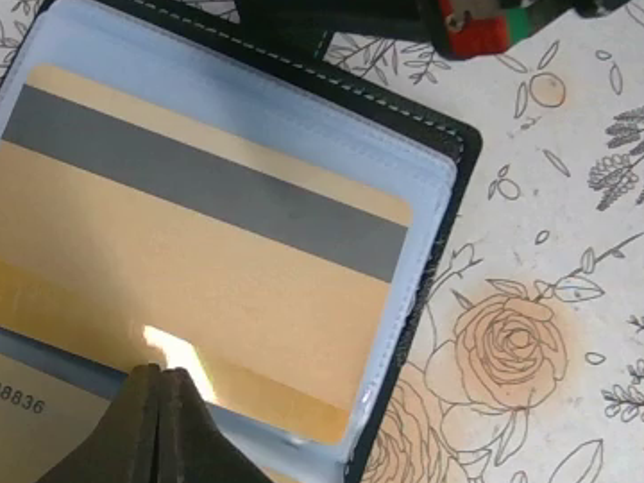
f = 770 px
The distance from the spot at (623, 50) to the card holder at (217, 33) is 10.5 centimetres.
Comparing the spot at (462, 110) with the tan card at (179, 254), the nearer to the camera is the tan card at (179, 254).
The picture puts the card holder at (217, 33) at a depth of 16.8 centimetres.
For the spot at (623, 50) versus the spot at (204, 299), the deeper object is the spot at (623, 50).
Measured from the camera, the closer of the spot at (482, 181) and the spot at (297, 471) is the spot at (297, 471).
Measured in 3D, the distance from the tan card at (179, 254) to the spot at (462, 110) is 8.1 centimetres.
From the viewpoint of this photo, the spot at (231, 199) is 15.9 centimetres away.
